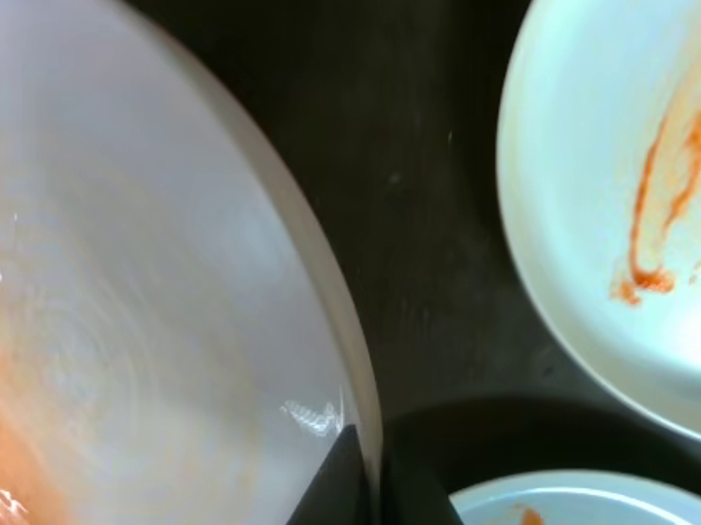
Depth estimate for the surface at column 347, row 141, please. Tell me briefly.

Approximately 19.3 cm.

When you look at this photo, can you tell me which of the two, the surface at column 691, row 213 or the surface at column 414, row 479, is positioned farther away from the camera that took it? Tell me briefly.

The more distant is the surface at column 691, row 213.

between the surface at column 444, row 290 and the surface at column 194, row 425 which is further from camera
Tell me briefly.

Farther: the surface at column 444, row 290

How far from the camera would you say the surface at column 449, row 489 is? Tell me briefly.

19.8 cm.

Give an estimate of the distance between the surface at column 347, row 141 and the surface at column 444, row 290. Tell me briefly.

roughly 6.3 cm

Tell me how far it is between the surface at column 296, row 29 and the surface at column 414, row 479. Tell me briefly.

That's roughly 16.6 cm.

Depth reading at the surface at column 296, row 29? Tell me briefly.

19.2 cm or so.

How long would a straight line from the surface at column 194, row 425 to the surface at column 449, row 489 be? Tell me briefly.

11.1 cm

